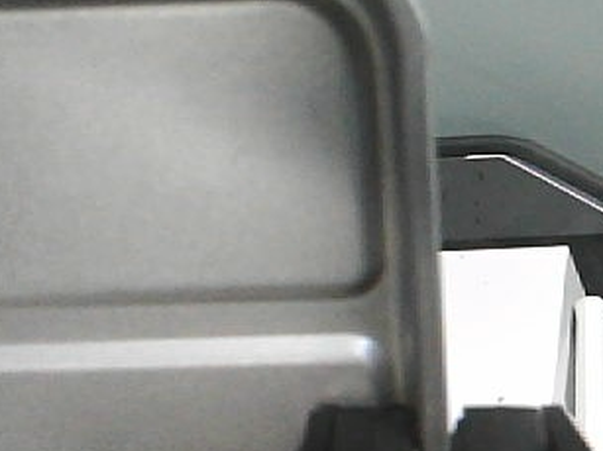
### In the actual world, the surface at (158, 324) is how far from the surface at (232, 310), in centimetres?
around 1.0 cm

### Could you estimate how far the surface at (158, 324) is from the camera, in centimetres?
around 12.6 cm

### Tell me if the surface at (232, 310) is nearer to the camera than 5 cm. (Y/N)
N

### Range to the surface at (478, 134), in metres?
around 1.130 m

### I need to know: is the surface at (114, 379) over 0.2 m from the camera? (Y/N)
N

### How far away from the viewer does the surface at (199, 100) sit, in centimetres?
around 12.0 cm

